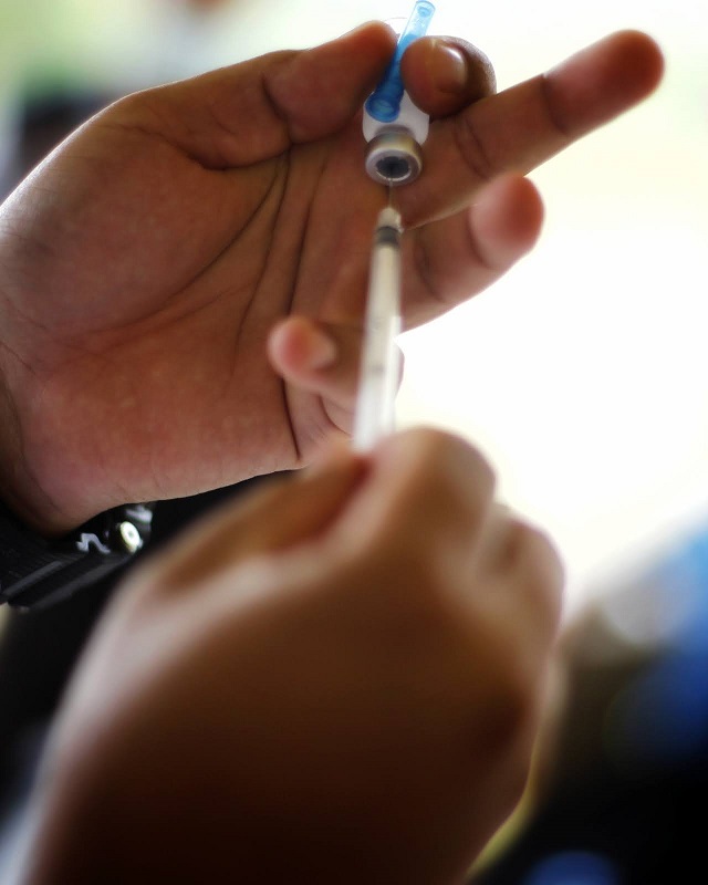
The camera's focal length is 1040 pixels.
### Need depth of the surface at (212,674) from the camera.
Approximately 18.2 centimetres.

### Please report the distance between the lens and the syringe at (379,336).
26.8 centimetres, roughly.

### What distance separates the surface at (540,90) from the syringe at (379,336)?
Close to 12.6 centimetres.

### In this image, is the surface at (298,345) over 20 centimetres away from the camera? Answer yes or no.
yes

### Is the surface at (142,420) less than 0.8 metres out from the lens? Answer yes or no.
yes

